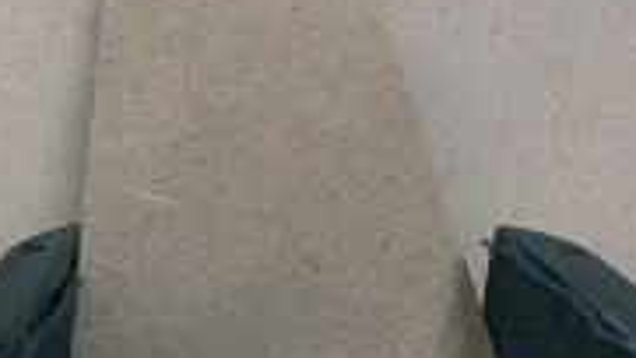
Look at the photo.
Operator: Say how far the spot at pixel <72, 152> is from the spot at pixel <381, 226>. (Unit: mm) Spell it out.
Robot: Forty-seven millimetres
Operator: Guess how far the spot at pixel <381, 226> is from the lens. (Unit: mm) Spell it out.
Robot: Ninety millimetres
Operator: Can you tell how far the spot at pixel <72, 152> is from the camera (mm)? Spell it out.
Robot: One hundred eight millimetres
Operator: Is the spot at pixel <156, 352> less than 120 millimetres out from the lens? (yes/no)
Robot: Yes
